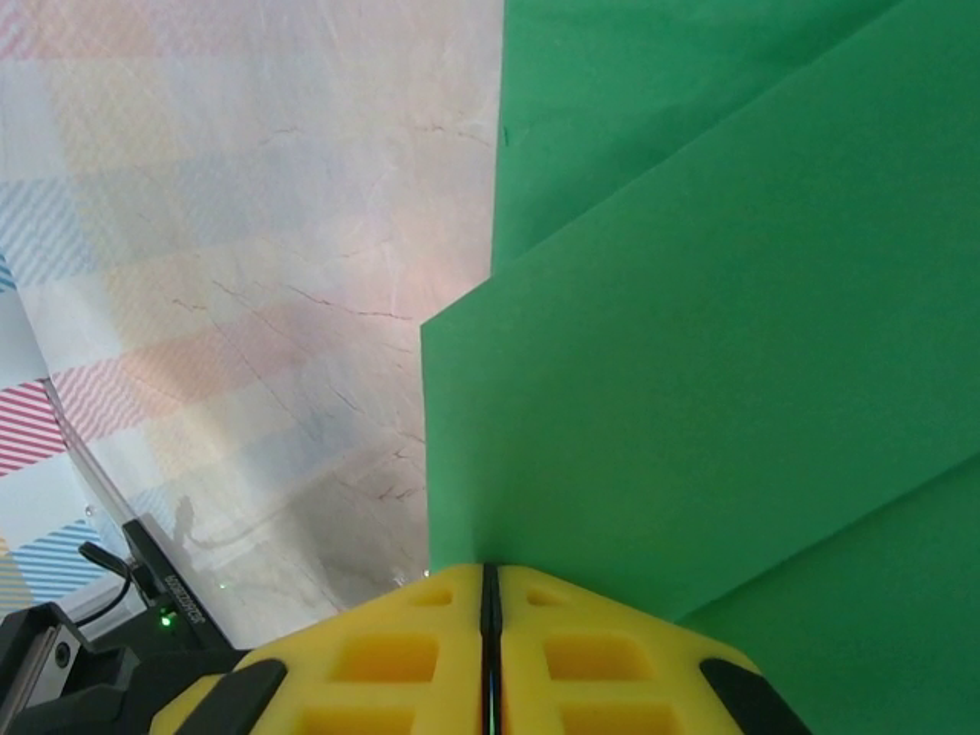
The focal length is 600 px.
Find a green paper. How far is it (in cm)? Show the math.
Pixel: (729, 363)
Edges: (637, 179), (860, 517)
Size in pixels = √((860 − 637)² + (517 − 179)²) = 405 px
Real size ≈ 4.2 cm
Depth = focal length × real size ÷ size in pixels = 600 × 4.2 ÷ 405 = 6.2 cm
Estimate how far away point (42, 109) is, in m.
0.232
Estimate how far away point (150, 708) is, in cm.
12.3
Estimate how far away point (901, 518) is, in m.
0.060
